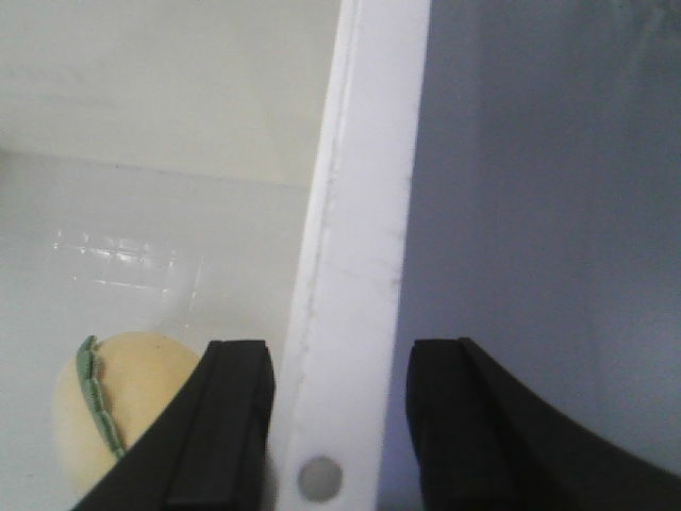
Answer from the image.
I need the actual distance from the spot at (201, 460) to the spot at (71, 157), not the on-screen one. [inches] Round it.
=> 13 inches
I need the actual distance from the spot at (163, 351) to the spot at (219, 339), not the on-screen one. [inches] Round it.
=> 1 inch
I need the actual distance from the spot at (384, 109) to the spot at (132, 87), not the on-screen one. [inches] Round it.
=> 7 inches
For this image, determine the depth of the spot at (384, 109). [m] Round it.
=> 0.11 meters
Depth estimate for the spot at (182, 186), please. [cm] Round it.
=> 34 centimeters
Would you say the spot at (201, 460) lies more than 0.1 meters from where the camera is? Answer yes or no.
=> no
